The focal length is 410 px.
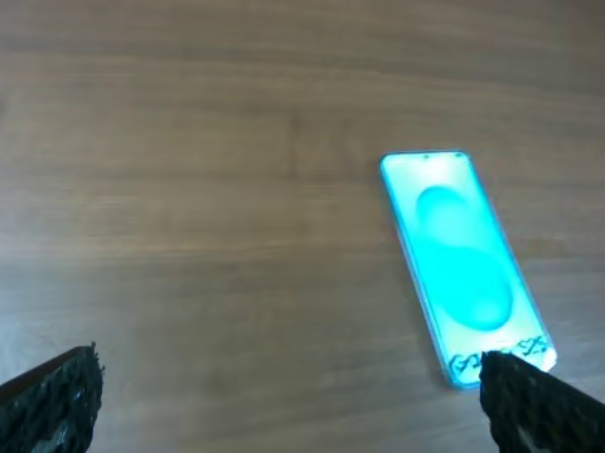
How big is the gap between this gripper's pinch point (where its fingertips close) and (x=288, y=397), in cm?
10.9

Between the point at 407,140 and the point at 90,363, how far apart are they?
0.250 meters

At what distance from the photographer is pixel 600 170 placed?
329 mm

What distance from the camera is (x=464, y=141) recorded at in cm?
30.3

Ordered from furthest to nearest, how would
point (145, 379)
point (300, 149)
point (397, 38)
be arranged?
point (397, 38)
point (300, 149)
point (145, 379)

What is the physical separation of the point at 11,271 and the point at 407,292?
20.2 cm

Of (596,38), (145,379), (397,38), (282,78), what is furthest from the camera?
(596,38)

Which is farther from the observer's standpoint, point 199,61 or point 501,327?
point 199,61

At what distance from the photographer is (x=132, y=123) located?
239 millimetres

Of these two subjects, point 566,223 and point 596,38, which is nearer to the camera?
point 566,223

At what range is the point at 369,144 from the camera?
0.914ft

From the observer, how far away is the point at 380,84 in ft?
1.011

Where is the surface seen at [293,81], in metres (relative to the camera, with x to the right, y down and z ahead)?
(-0.007, -0.102, 0.287)

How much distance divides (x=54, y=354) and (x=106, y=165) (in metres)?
0.101

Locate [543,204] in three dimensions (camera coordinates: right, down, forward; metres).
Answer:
(0.175, -0.016, 0.295)

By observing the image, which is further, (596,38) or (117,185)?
(596,38)

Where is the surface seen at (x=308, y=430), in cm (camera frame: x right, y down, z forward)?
(0.3, 9.5, 18.9)

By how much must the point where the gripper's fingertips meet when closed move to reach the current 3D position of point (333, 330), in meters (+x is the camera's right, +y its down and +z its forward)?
(0.018, 0.020, 0.119)

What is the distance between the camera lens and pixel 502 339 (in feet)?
0.744

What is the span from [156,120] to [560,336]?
0.912 ft

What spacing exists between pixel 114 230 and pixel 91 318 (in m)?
0.046

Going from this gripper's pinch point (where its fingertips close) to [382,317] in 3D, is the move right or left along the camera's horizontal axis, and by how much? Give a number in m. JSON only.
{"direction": "right", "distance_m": 0.045}

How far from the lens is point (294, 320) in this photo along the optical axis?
21.1 cm

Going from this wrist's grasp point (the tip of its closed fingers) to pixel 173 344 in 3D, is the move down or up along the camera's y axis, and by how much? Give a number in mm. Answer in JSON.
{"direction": "down", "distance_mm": 21}

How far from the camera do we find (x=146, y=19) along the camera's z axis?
280 millimetres

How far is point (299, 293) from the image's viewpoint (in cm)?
21.8

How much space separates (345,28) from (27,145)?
0.800 ft
